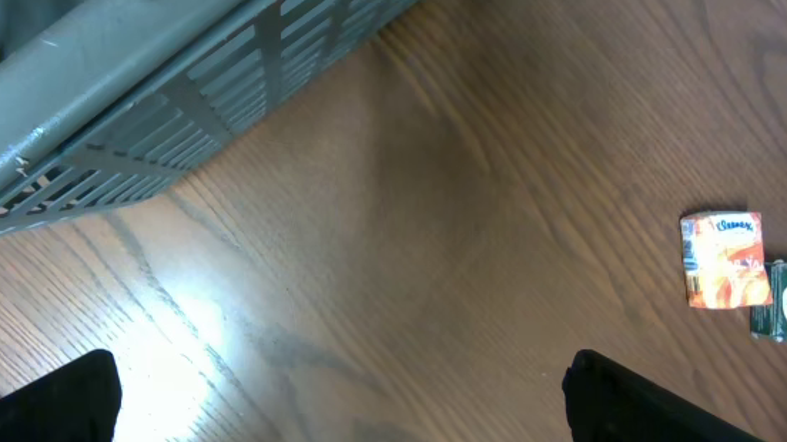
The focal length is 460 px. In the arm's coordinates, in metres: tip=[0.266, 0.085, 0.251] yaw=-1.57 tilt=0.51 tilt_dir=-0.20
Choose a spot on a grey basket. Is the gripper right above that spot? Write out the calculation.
Grey basket: at (166, 64)
Spot straight below the gripper: (298, 273)
Gap right in the picture ≈ -0.043 m
Gap up in the picture ≈ 0.075 m
Picture right, in the arm's axes = (cos(yaw), sin(yaw)) = (cos(-1.57), sin(-1.57)) = (0.001, -1.000)
Picture up, in the arm's axes = (-sin(yaw), cos(yaw)) = (1.000, 0.001)
Move = gap right × picture right + gap up × picture up = -0.043 × (0.001, -1.000) + 0.075 × (1.000, 0.001) = (0.075, 0.043) m
Goal = tip + move = (0.266, 0.085) + (0.075, 0.043) = (0.341, 0.128) m
Distance to move = √(0.075² + 0.043²) = 0.086 m
Lined up (within 0.02 m)? 0.086 ≥ 0.02, so no
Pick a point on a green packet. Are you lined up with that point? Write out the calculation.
Green packet: at (770, 318)
Spot straight below the gripper: (298, 273)
Gap right in the picture ≈ 0.379 m
Gap up in the picture ≈ -0.035 m
Picture right, in the arm's axes = (cos(yaw), sin(yaw)) = (cos(-1.57), sin(-1.57)) = (0.001, -1.000)
Picture up, in the arm's axes = (-sin(yaw), cos(yaw)) = (1.000, 0.001)
Move = gap right × picture right + gap up × picture up = 0.379 × (0.001, -1.000) + (-0.035) × (1.000, 0.001) = (-0.035, -0.379) m
Goal = tip + move = (0.266, 0.085) + (-0.035, -0.379) = (0.231, -0.294) m
Distance to move = √((-0.035)² + (-0.379)²) = 0.381 m
Lined up (within 0.02 m)? 0.381 ≥ 0.02, so no
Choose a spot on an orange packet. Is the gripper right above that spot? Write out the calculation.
Orange packet: at (723, 234)
Spot straight below the gripper: (298, 273)
Gap right in the picture ≈ 0.326 m
Gap up in the picture ≈ 0.032 m
Picture right, in the arm's axes = (cos(yaw), sin(yaw)) = (cos(-1.57), sin(-1.57)) = (0.001, -1.000)
Picture up, in the arm's axes = (-sin(yaw), cos(yaw)) = (1.000, 0.001)
Move = gap right × picture right + gap up × picture up = 0.326 × (0.001, -1.000) + 0.032 × (1.000, 0.001) = (0.032, -0.326) m
Goal = tip + move = (0.266, 0.085) + (0.032, -0.326) = (0.298, -0.241) m
Distance to move = √(0.032² + (-0.326)²) = 0.328 m
Lined up (within 0.02 m)? 0.328 ≥ 0.02, so no
